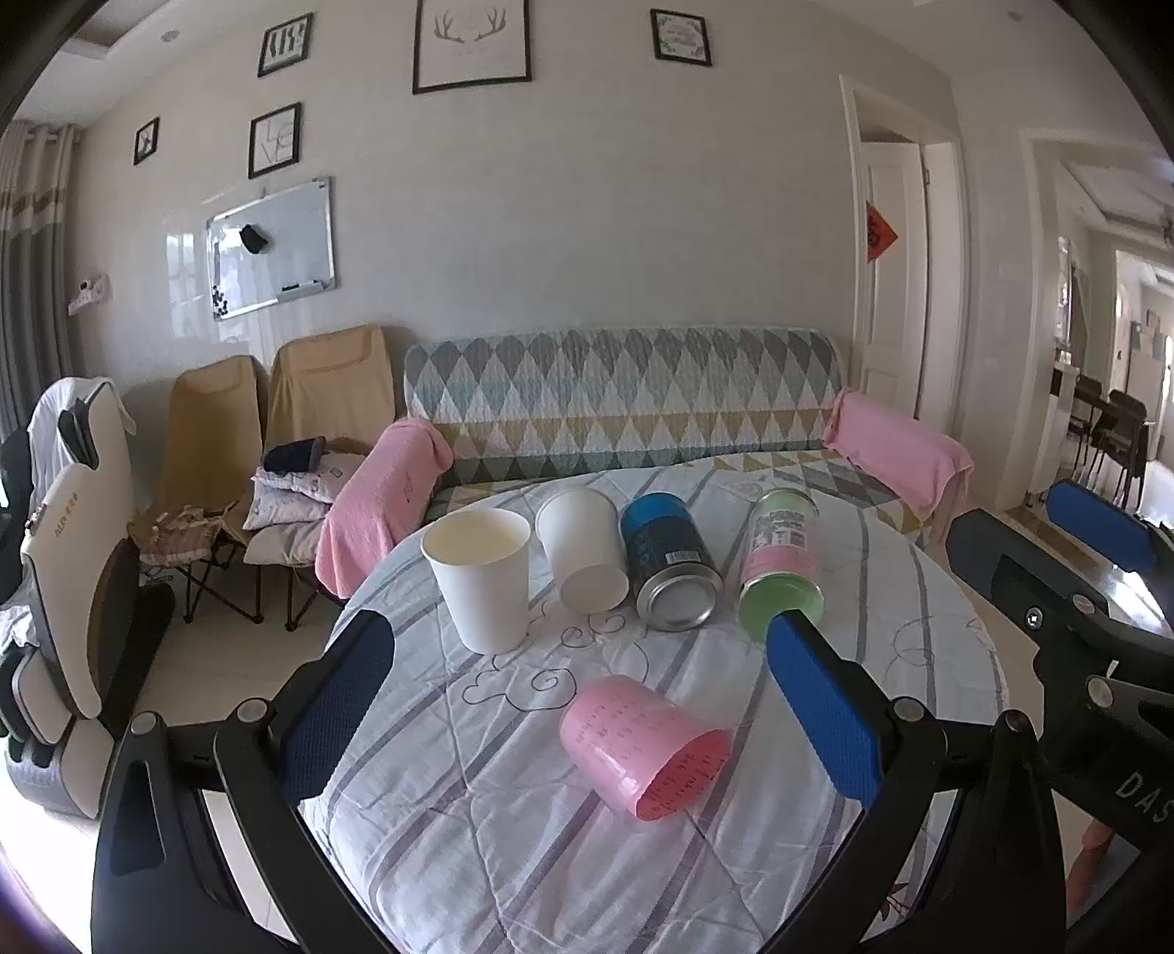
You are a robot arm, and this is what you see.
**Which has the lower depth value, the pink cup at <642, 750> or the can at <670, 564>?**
pink cup

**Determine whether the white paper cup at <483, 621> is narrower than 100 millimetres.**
yes

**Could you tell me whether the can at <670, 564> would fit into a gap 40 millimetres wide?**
no

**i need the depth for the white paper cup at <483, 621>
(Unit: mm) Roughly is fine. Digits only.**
286

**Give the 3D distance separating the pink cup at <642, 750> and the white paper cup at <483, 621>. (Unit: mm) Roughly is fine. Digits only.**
146

